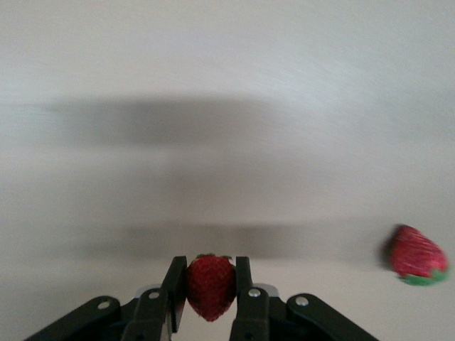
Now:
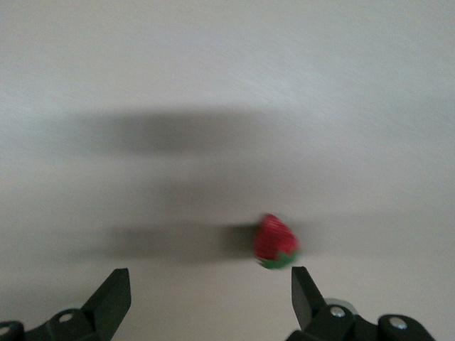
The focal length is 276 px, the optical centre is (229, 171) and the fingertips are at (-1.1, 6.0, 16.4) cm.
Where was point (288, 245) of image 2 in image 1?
[441, 262]
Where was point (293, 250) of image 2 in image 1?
[446, 267]
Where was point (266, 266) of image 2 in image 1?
[409, 281]
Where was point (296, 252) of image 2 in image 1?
[447, 269]
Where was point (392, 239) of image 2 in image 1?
out of view
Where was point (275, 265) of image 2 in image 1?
[425, 282]
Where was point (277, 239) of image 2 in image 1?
[427, 255]
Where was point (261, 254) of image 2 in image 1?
[407, 269]
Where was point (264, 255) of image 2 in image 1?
[411, 270]
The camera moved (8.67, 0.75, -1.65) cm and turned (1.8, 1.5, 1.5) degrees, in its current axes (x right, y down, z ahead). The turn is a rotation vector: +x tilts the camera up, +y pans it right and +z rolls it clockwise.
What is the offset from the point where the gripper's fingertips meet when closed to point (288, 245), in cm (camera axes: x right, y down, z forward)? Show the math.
Same point in image 1: (441, 262)
Lens distortion: small
Without the rotation = (441, 262) rotated by (-1.8, -1.5, -1.5) degrees = (434, 264)
Parallax in x = 434 - 288 = 146 px
Pixels from centre = 434 - 229 = 205 px
Depth = (focal length * move right - pixels from centre * move ahead) / parallax = (276 * 8.67 - 205 * (-1.65)) / 146 = (2392.92 - (-338.25)) / 146 = 2731.17 / 146 = 18.7 cm
Right of the camera = (x - centre x) * depth / focal length = (288 - 229) * 18.7 / 276 = 4.0 cm
Down from the camera = (y - centre y) * depth / focal length = (245 - 171) * 18.7 / 276 = 5.0 cm
Offset = (right, down, depth) - fingertips = (4.0, 5.0, 18.7) - (-1.1, 6.0, 16.4) = (5.1, -1.0, 2.3) cm
Is that point where the fingertips would close? no
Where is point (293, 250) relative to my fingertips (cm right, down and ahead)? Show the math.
Same point in image 1: (446, 267)
Lens distortion: small
Without the rotation = (446, 267) rotated by (-1.8, -1.5, -1.5) degrees = (439, 269)
Parallax in x = 439 - 293 = 146 px
Pixels from centre = 439 - 229 = 210 px
Depth = (focal length * move right - pixels from centre * move ahead) / parallax = (276 * 8.67 - 210 * (-1.65)) / 146 = (2392.92 - (-346.5)) / 146 = 2739.42 / 146 = 18.8 cm
Right of the camera = (x - centre x) * depth / focal length = (293 - 229) * 18.8 / 276 = 4.4 cm
Down from the camera = (y - centre y) * depth / focal length = (250 - 171) * 18.8 / 276 = 5.4 cm
Offset = (right, down, depth) - fingertips = (4.4, 5.4, 18.8) - (-1.1, 6.0, 16.4) = (5.5, -0.6, 2.4) cm
Is that point where the fingertips would close? no
